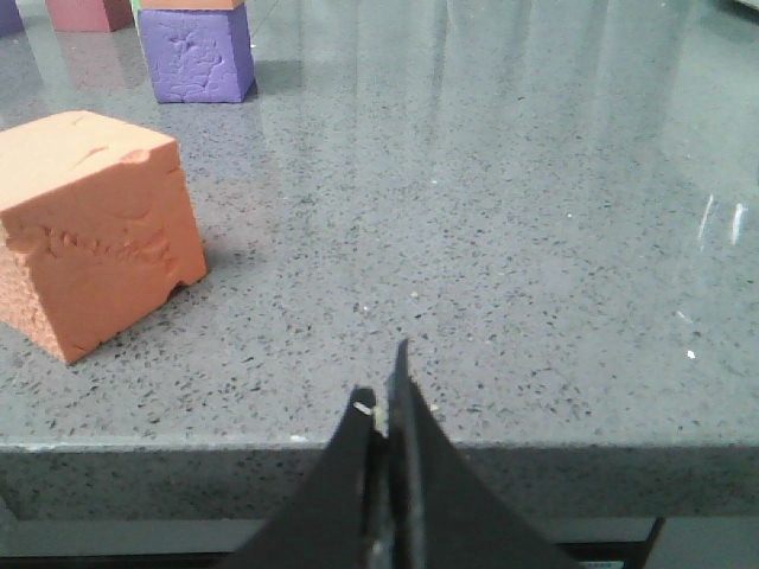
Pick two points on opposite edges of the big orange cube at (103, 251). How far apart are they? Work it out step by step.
True span ≈ 8.4 cm
Edge pixels: (103, 116), (103, 341)
Span in pixels = 341 − 116 = 225 px
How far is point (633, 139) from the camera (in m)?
0.342
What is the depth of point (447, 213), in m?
0.276
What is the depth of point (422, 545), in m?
0.066
